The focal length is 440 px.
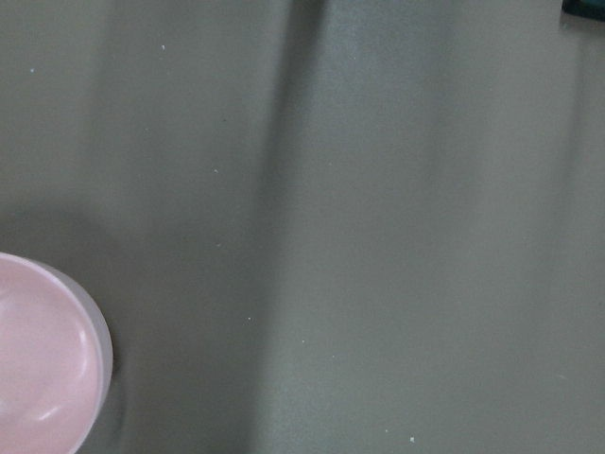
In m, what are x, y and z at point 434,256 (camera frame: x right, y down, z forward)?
(0.089, 0.021, 0.297)

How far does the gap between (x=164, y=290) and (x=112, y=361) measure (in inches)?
2.37

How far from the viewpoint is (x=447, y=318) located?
0.974 feet

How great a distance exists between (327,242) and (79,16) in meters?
0.23

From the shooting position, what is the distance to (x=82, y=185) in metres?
0.30

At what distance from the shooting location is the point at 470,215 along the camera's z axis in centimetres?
29.7

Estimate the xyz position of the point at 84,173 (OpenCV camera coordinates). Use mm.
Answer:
(-149, -35, 298)

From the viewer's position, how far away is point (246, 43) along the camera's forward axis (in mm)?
298

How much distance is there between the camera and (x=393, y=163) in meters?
0.30

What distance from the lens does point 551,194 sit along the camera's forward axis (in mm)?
297

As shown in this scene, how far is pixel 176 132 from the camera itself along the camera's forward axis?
0.976 ft

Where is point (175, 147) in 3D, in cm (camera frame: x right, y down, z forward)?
(-8.7, -5.3, 29.8)

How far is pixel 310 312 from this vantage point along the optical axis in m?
0.30

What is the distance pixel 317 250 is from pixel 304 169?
55 mm

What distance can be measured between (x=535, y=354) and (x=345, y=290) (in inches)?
5.36

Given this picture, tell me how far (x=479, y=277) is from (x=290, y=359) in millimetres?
140

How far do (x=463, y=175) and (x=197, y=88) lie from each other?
0.625 ft

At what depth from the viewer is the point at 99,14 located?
0.978ft
